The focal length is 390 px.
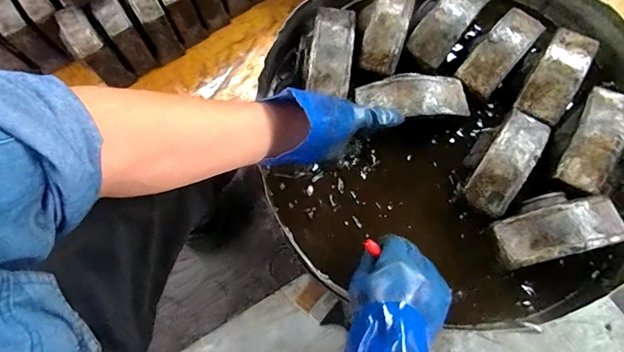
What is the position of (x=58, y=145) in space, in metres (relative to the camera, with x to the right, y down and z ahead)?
(-0.172, -0.021, 0.266)

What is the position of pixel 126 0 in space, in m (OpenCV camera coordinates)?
(-0.442, -0.417, 0.939)

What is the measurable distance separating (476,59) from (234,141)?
395 mm

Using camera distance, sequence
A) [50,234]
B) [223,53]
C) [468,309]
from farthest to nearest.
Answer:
1. [223,53]
2. [468,309]
3. [50,234]

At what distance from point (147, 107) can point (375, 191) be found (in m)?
0.342

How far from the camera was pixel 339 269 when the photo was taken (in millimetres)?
543

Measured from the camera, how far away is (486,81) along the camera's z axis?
1.891ft

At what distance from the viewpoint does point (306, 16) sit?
0.644 metres

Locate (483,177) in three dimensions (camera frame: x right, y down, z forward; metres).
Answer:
(0.226, 0.002, 0.521)

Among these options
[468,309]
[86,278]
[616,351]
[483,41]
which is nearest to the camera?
[86,278]

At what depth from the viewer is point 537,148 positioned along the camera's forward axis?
529mm

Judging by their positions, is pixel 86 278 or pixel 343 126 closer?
pixel 86 278

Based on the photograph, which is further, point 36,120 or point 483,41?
point 483,41

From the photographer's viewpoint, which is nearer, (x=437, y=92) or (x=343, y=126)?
(x=343, y=126)

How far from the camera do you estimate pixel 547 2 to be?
633 millimetres

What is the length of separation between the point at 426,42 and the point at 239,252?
57.4 cm

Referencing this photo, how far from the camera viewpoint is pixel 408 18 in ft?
1.999

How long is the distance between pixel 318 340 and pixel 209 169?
54.6cm

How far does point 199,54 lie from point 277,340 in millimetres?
776

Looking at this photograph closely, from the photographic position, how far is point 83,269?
0.385 metres

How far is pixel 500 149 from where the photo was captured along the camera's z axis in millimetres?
527

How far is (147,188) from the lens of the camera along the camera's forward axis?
367mm

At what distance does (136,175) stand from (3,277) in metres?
0.122
